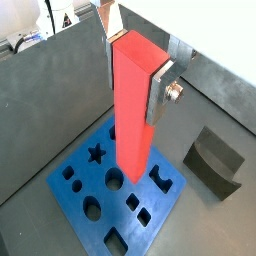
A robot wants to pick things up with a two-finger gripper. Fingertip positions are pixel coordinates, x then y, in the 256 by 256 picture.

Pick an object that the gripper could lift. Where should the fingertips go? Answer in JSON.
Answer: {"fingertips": [[180, 155], [204, 154]]}

